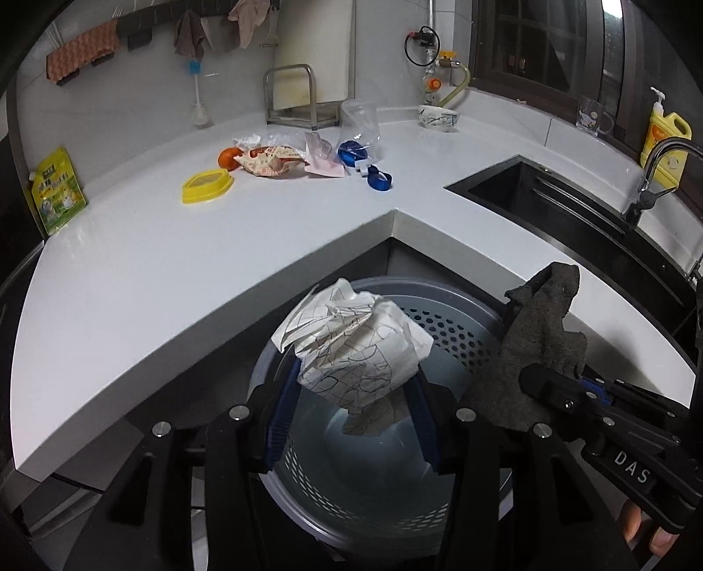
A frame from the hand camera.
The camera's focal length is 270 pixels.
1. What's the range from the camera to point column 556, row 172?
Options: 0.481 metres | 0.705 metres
0.481 metres
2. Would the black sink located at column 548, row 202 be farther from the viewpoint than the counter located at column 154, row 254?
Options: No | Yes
Yes
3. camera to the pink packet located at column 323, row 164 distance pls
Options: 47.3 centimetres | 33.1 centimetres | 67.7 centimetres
33.1 centimetres
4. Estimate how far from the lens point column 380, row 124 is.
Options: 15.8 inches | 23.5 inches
23.5 inches
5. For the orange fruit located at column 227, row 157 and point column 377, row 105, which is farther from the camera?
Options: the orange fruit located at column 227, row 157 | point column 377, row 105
point column 377, row 105
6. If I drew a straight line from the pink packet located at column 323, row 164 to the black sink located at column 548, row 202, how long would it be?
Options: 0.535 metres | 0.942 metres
0.535 metres
